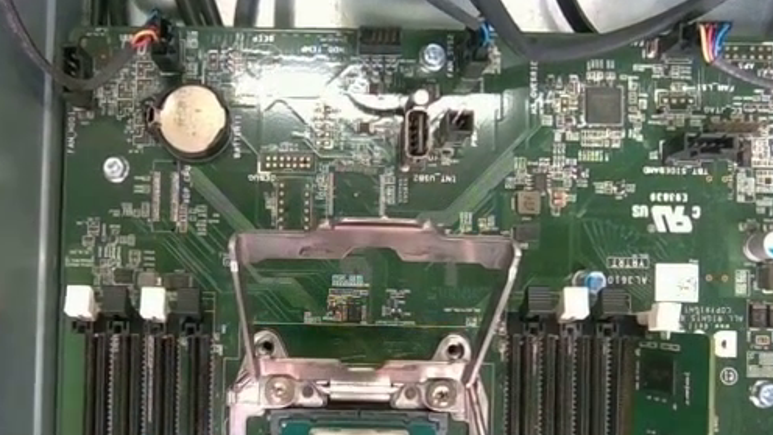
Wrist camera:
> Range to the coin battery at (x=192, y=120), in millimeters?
179
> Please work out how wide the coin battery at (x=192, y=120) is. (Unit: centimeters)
2.3
